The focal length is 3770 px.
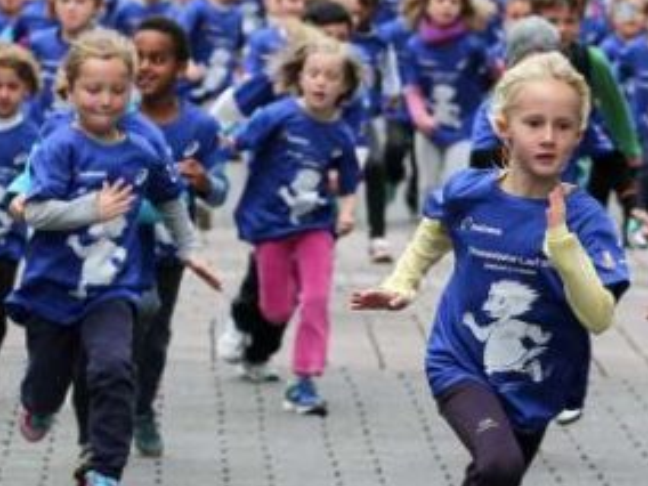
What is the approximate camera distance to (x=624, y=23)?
68.8 feet

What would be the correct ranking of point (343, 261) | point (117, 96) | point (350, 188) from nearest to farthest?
point (117, 96) < point (350, 188) < point (343, 261)

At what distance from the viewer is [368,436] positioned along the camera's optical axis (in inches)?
535

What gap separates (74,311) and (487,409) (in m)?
2.64

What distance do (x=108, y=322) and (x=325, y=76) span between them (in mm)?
2958

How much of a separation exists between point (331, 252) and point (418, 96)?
18.5ft

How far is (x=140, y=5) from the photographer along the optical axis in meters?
21.1

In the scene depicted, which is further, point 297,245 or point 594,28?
point 594,28

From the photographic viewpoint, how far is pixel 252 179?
14609 millimetres

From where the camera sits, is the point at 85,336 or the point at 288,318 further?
the point at 288,318

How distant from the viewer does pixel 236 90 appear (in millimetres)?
15228

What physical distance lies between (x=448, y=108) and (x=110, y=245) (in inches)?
352

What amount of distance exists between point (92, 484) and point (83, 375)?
0.77 metres

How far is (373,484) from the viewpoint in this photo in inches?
490

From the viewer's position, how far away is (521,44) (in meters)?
13.3

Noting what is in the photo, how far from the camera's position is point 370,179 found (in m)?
20.1

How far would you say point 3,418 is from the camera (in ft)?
44.9

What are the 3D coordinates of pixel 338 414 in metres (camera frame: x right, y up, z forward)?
(0.06, -0.64, 14.19)

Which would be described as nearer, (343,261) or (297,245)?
(297,245)

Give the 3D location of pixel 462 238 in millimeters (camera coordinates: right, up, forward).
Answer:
(341, 11, 9308)

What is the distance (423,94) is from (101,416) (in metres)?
9.51

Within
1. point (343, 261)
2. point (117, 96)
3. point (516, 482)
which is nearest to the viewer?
point (516, 482)

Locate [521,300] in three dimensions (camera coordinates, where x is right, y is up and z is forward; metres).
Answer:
(0.48, -0.14, 9.23)
